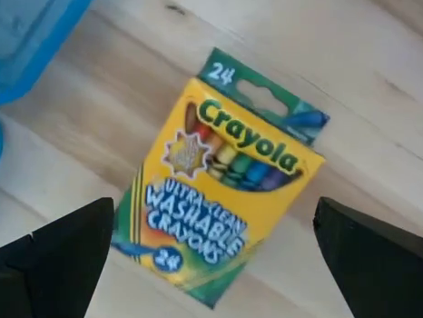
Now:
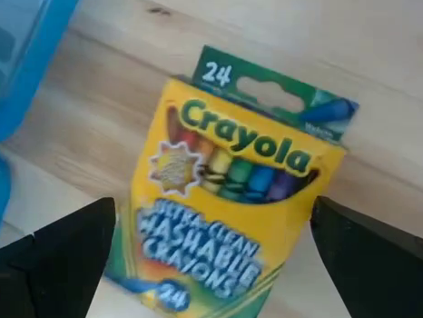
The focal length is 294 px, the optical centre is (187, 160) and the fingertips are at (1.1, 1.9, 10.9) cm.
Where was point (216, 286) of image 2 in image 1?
[206, 253]
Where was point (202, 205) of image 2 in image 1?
[205, 188]
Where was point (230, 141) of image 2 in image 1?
[237, 138]
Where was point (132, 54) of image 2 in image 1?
[145, 42]
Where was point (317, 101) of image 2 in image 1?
[298, 109]
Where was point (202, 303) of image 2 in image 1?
[192, 267]
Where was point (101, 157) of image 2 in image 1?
[99, 131]
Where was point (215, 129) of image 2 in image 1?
[226, 127]
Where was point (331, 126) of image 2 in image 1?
[306, 132]
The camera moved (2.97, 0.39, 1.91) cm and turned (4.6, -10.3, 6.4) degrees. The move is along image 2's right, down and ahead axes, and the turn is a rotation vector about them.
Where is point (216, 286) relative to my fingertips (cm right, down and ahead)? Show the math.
In image 1: (206, 253)
Lens distortion: small
With the camera's turn undone = (206, 253) rotated by (-4.6, 10.3, -6.4) degrees = (274, 277)
Shift in x = 274 - 216 = 58 px
Pixels from centre = 274 - 187 = 87 px
Depth = (focal length * move right - pixels from centre * move ahead) / shift = (294 * 2.97 - 87 * 1.91) / 58 = (873.18 - 166.17) / 58 = 707.01 / 58 = 12.2 cm
Right of the camera = (x - centre x) * depth / focal length = (216 - 187) * 12.2 / 294 = 1.2 cm
Down from the camera = (y - centre y) * depth / focal length = (286 - 160) * 12.2 / 294 = 5.2 cm
Offset = (right, down, depth) - fingertips = (1.2, 5.2, 12.2) - (1.1, 1.9, 10.9) = (0.1, 3.3, 1.3) cm
If I closed now, would that point be between the fingertips? no
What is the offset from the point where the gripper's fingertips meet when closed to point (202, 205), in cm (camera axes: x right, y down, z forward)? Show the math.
In image 1: (205, 188)
Lens distortion: small
With the camera's turn undone = (205, 188) rotated by (-4.6, 10.3, -6.4) degrees = (264, 208)
Shift in x = 264 - 202 = 62 px
Pixels from centre = 264 - 187 = 77 px
Depth = (focal length * move right - pixels from centre * move ahead) / shift = (294 * 2.97 - 77 * 1.91) / 62 = (873.18 - 147.07) / 62 = 726.11 / 62 = 11.7 cm
Right of the camera = (x - centre x) * depth / focal length = (202 - 187) * 11.7 / 294 = 0.6 cm
Down from the camera = (y - centre y) * depth / focal length = (205 - 160) * 11.7 / 294 = 1.8 cm
Offset = (right, down, depth) - fingertips = (0.6, 1.8, 11.7) - (1.1, 1.9, 10.9) = (-0.5, -0.1, 0.8) cm
If I closed now, would that point be between the fingertips? maybe
